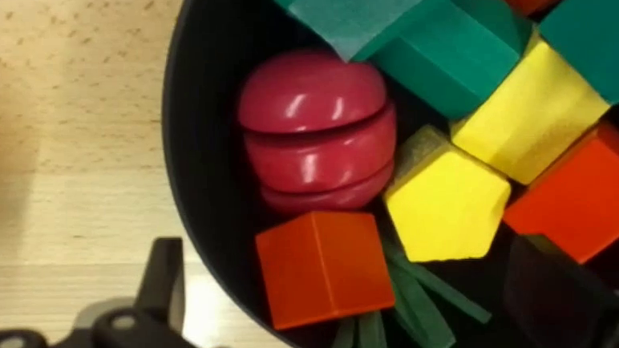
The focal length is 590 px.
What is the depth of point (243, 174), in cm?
20.8
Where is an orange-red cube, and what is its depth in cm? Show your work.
Location: (326, 270)
Edges: (263, 279), (382, 253)
Size in pixels = sqrt((382 - 263)^2 + (279 - 253)^2) = 122 px
Physical size: about 4.1 cm
Depth = focal length * physical size / size in pixels = 590 * 4.1 / 122 = 19.8 cm
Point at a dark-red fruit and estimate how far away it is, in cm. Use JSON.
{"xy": [317, 123], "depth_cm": 18.3}
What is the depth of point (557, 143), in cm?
19.4
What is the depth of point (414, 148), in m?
0.21
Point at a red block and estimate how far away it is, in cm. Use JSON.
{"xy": [590, 194], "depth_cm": 19.0}
